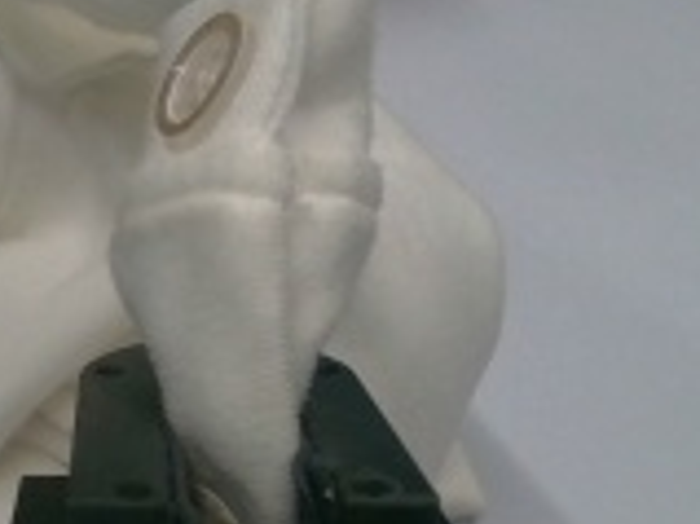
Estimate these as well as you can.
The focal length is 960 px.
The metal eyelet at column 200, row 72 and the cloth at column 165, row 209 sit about 17mm from each other.
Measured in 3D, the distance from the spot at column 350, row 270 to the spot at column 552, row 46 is 367mm.
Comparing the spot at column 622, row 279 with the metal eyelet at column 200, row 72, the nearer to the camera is the metal eyelet at column 200, row 72.
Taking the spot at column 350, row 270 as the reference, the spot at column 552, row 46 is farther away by 346mm.
